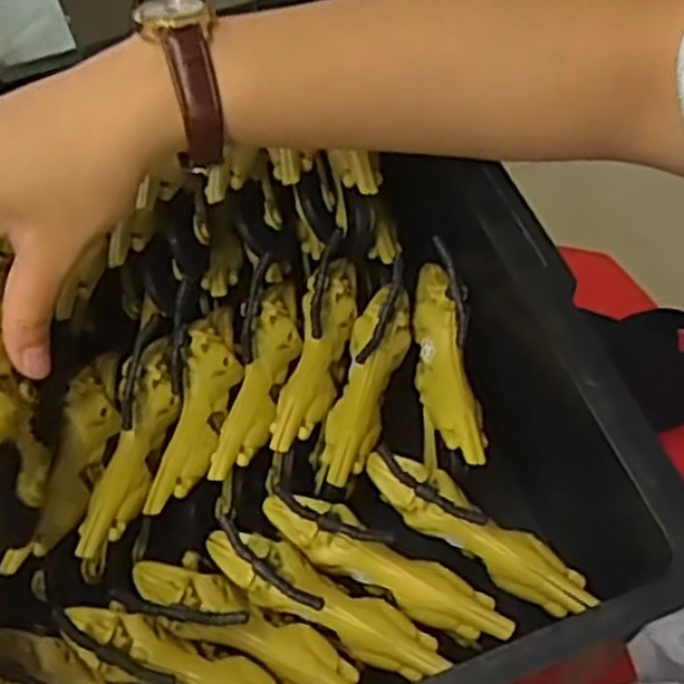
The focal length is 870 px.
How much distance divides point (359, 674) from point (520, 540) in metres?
0.08

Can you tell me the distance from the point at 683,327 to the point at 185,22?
568 mm

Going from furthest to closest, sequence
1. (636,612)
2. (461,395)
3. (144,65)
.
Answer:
(461,395), (144,65), (636,612)

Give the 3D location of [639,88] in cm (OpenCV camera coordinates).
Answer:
(10.9, -9.3, 32.2)

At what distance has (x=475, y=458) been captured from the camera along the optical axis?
35.3 centimetres

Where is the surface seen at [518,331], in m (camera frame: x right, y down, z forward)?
(0.079, -0.004, 0.392)

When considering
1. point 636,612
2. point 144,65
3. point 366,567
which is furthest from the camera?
point 366,567

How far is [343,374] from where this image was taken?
1.322ft

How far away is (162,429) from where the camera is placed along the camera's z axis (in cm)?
37.6

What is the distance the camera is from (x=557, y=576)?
1.064 feet

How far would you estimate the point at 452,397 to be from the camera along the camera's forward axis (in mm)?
369

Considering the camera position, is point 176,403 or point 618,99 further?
point 176,403

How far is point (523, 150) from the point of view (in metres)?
0.35

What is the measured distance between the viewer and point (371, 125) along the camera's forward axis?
13.15 inches

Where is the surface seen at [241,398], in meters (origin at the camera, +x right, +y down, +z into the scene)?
(-0.043, 0.025, 0.374)

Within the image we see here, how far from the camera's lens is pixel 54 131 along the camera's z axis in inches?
11.66

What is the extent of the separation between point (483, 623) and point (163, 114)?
0.21 metres

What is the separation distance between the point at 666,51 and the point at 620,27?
1.9 centimetres

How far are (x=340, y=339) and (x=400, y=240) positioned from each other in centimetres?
5.9

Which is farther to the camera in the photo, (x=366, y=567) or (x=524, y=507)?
(x=524, y=507)

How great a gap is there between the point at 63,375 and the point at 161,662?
12.6 centimetres

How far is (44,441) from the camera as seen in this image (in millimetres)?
355

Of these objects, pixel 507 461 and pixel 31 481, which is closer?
pixel 31 481
